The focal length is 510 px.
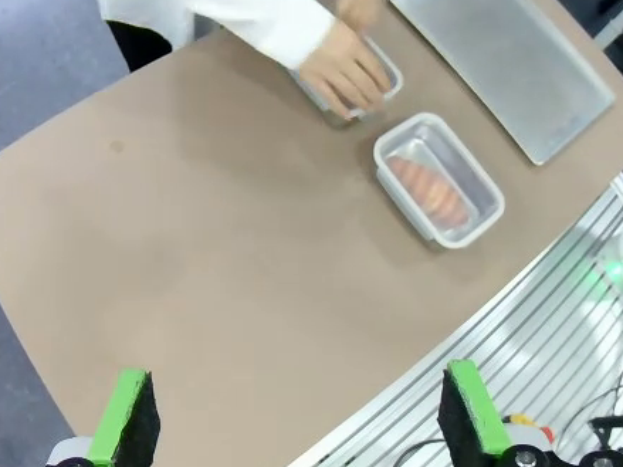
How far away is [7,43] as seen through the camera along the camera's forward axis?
64.41 inches

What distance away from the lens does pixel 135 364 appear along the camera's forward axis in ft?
2.038

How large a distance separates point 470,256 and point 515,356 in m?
0.252

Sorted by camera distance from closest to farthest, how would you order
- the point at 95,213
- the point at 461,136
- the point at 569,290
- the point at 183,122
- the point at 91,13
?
the point at 95,213, the point at 183,122, the point at 461,136, the point at 569,290, the point at 91,13

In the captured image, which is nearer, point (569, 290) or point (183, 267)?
point (183, 267)

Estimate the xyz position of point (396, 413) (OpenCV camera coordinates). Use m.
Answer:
(0.139, 0.291, 0.791)

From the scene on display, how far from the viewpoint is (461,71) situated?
841mm

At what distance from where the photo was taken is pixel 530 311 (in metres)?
0.886

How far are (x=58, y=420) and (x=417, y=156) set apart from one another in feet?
4.079

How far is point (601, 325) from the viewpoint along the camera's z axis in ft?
2.981

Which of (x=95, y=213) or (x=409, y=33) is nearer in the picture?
(x=95, y=213)

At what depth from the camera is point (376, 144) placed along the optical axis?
706 millimetres

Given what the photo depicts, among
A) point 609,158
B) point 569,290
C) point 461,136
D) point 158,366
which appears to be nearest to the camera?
point 158,366

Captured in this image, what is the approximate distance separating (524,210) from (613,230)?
1.175 ft

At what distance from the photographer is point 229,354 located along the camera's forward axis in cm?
64.5

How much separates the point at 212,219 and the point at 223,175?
68mm

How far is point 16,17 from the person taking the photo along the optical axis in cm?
167.6

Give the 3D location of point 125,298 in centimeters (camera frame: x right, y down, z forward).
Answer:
(-24.4, 8.6, 64.3)

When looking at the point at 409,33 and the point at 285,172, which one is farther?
the point at 409,33

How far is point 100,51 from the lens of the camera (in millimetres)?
1686

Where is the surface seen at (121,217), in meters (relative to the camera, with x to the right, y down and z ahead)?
(-0.259, -0.022, 0.670)

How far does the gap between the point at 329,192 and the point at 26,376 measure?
3.834ft

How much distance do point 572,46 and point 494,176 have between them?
397mm
